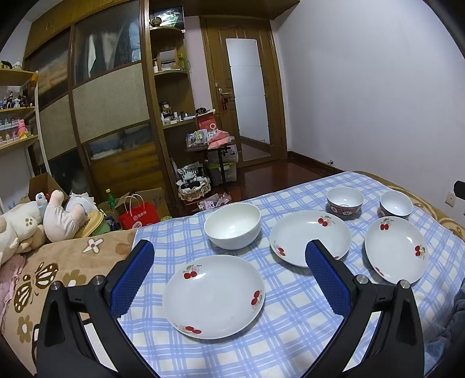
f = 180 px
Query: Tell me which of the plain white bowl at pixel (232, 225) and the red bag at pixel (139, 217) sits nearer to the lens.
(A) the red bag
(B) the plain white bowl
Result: B
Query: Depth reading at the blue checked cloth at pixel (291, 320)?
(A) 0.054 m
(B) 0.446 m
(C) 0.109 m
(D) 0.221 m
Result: D
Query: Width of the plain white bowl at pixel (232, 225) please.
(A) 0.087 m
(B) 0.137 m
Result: B
